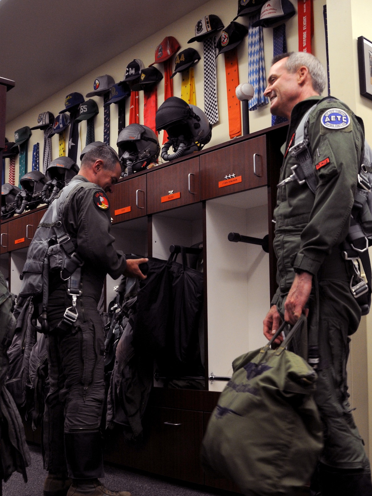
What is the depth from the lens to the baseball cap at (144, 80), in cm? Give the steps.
Edges: (155, 67), (132, 90)
Actual size parallel to the image plane ≈ 25.8 cm
Apparent size = √((155 - 132)² + (90 - 67)²) = 33 px
Focal length ≈ 510 px
Depth = focal length × actual size / apparent size = 510 × 25.8 / 33 = 398.7 cm
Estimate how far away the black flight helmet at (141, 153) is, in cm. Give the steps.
Edges: (131, 123), (131, 174)
Actual size parallel to the image plane ≈ 33.7 cm
Apparent size = 174 - 123 = 51 px
Depth = focal length × actual size / apparent size = 510 × 33.7 / 51 = 337.0 cm
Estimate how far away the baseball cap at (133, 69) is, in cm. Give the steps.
Edges: (139, 59), (127, 83)
Actual size parallel to the image plane ≈ 22.1 cm
Apparent size = √((139 - 127)² + (83 - 59)²) = 27 px
Depth = focal length × actual size / apparent size = 510 × 22.1 / 27 = 417.4 cm
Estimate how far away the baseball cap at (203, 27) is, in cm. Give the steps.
Edges: (187, 42), (221, 19)
Actual size parallel to the image plane ≈ 28.5 cm
Apparent size = √((221 - 187)² + (42 - 19)²) = 41 px
Depth = focal length × actual size / apparent size = 510 × 28.5 / 41 = 354.5 cm
